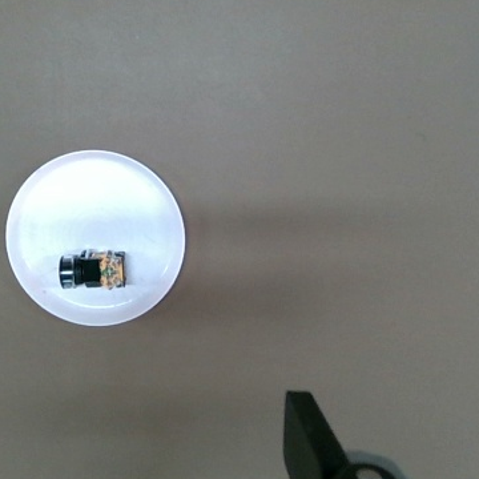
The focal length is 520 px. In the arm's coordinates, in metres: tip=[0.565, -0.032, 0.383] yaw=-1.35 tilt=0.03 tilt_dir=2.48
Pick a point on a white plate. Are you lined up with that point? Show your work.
White plate: pixel (93, 200)
Going straight down, the gripper lands at: (166, 225)
Error right in the image ~ -0.076 m
Error up in the image ~ 0.027 m
Image right, in the arm's axes = (cos(yaw), sin(yaw)) = (cos(-1.35), sin(-1.35)) = (0.219, -0.976)
Image up, in the arm's axes = (-sin(yaw), cos(yaw)) = (0.976, 0.219)
Move = error right * image right + error up * image up = -0.076 * (0.219, -0.976) + 0.027 * (0.976, 0.219) = (0.010, 0.080) m
Goal = tip + move = (0.565, -0.032) + (0.010, 0.080) = (0.575, 0.048) m
Length of the move = sqrt(0.010**2 + 0.080**2) = 0.081 m
Lined up (within 0.02 m)? 0.081 >= 0.02, so no
